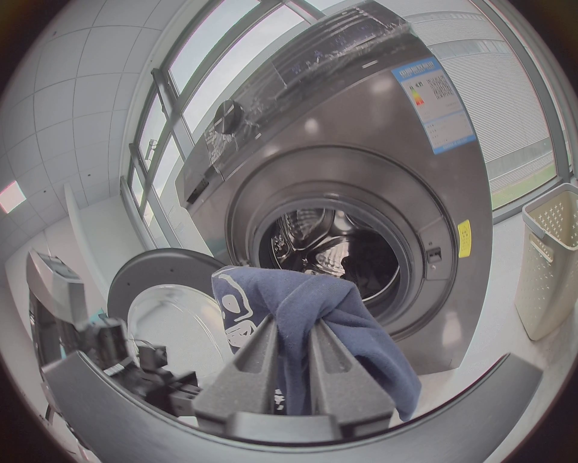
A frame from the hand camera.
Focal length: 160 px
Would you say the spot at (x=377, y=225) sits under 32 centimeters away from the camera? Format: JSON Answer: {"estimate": true}
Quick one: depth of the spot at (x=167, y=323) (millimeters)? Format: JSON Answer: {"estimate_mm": 263}
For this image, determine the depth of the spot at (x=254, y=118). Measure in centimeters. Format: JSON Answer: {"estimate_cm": 19.6}
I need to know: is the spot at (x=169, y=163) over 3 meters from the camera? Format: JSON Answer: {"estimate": false}
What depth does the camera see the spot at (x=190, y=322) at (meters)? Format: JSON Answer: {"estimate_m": 0.269}
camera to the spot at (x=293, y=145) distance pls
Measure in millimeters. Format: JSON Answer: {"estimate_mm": 200}
